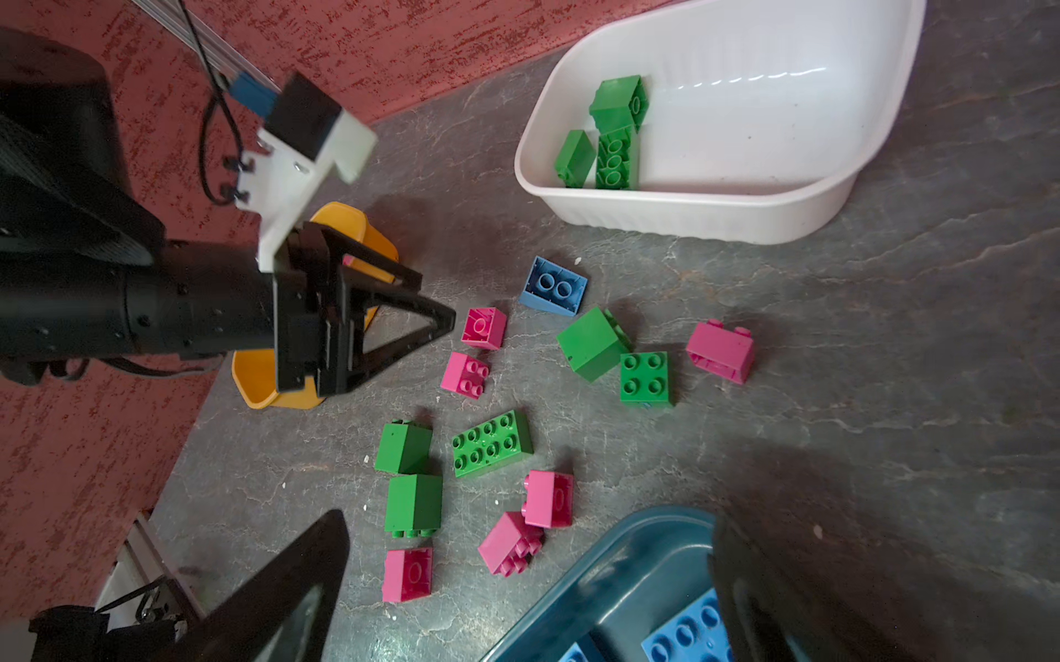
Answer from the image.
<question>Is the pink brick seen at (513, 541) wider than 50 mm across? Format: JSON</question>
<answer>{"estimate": false}</answer>
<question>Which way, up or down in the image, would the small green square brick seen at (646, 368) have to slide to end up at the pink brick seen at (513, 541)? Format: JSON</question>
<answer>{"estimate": "down"}</answer>
